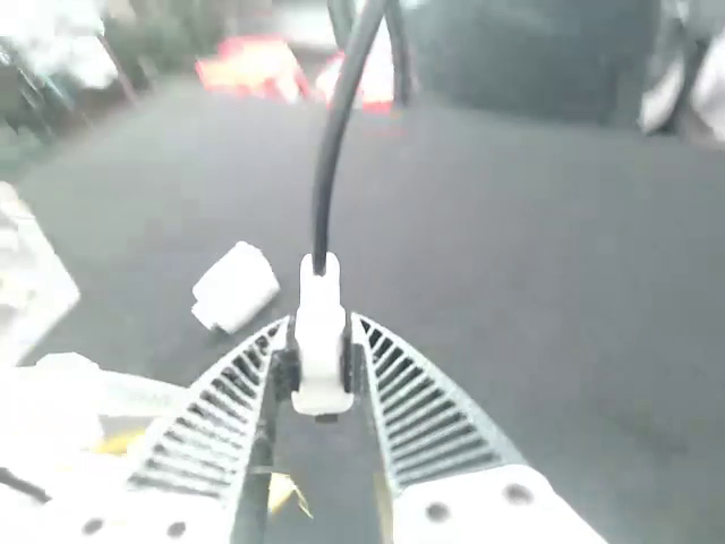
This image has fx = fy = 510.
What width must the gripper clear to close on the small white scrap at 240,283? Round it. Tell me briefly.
About 6 cm, judging by the image.
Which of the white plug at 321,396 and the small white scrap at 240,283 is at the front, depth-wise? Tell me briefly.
Should be the white plug.
